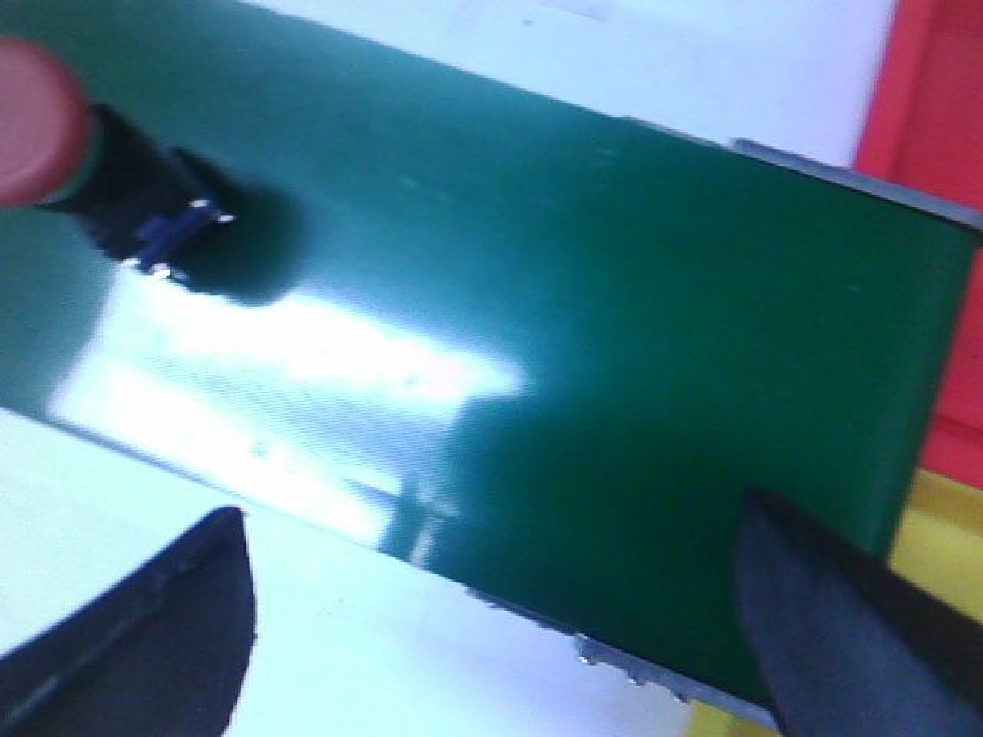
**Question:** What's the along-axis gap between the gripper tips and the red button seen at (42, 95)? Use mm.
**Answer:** 72 mm from the fingertips.

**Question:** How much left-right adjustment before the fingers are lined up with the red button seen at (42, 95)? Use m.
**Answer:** Estimate: 0.098 m to the left.

